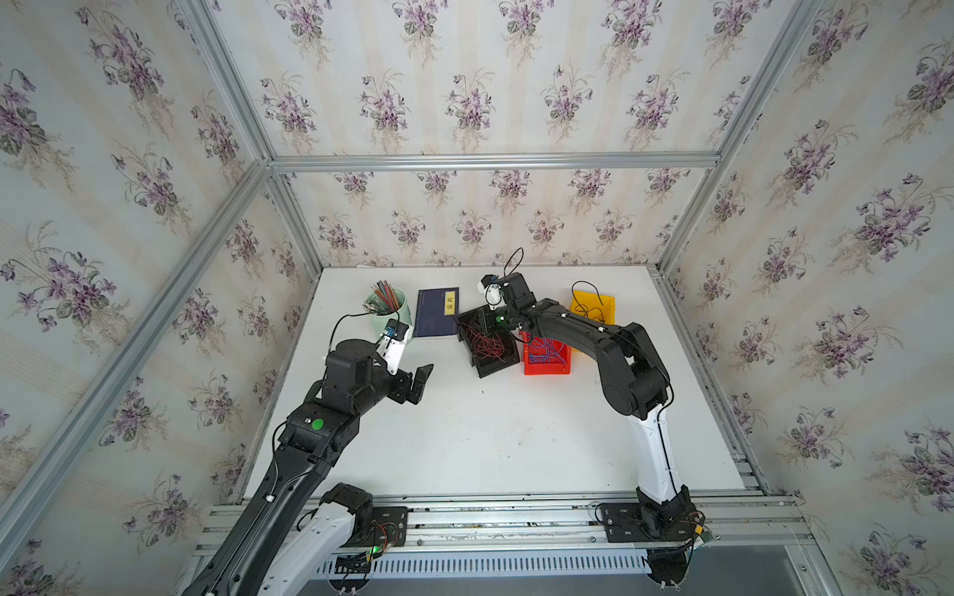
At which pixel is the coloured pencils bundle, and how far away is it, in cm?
(383, 299), 97.7 cm
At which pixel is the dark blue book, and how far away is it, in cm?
(437, 311), 109.5 cm
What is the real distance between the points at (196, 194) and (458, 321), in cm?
64.2
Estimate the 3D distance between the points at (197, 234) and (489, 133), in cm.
70.2
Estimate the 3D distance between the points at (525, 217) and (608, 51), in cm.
46.1
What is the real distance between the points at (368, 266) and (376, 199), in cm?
25.8
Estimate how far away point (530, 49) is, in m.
0.807
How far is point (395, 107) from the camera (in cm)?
89.3
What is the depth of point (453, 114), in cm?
90.7
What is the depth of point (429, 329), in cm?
105.8
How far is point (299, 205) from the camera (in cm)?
109.1
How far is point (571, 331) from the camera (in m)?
0.663
